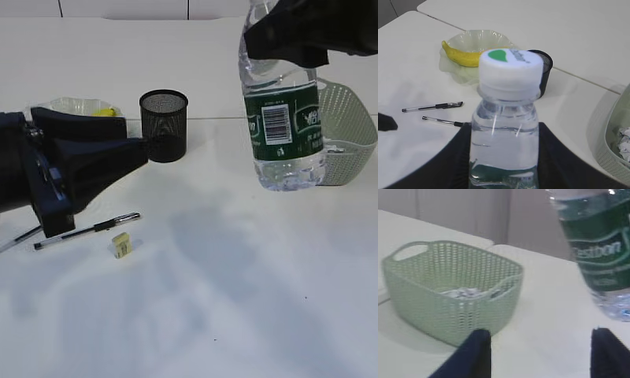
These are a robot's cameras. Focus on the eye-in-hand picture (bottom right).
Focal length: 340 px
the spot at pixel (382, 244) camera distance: 33.3 inches
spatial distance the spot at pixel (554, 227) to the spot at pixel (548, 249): 5.5 inches
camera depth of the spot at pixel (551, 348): 20.2 inches
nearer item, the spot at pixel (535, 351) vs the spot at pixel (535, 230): the spot at pixel (535, 351)
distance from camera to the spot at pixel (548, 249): 77.0 inches
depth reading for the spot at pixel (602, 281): 8.5 inches
